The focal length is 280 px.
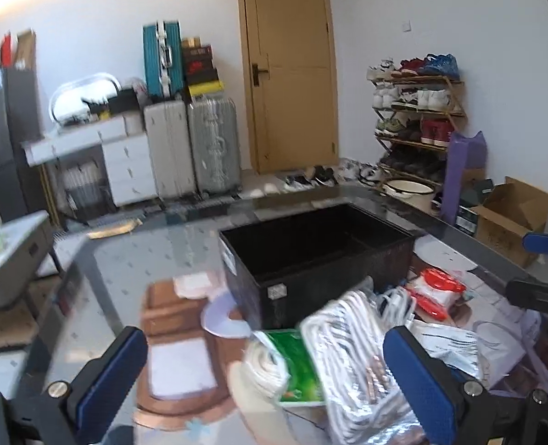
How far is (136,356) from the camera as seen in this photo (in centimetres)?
8.4

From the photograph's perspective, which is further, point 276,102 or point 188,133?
point 276,102

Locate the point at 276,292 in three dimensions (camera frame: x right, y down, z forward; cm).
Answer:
(0.2, 5.3, 21.0)

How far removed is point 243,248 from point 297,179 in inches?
69.79

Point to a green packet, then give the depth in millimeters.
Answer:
(296, 370), 166 millimeters

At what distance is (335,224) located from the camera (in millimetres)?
349

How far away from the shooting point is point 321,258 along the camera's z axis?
0.353 metres

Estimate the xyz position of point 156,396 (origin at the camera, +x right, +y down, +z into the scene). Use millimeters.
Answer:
(-95, 139, 181)

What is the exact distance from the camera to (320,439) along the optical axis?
14.4 centimetres

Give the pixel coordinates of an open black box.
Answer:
(314, 258)

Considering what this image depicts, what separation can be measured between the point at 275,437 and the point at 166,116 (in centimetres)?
198.4

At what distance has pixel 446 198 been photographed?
4.499 feet

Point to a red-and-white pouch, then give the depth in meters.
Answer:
(436, 288), 0.252 meters

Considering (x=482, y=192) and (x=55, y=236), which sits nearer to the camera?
(x=482, y=192)

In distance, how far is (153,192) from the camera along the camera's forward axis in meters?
1.953

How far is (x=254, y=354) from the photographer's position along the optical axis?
0.187 meters

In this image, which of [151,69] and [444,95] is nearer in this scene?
[444,95]

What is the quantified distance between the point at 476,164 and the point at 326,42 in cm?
189.8

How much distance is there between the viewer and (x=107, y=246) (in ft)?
1.527
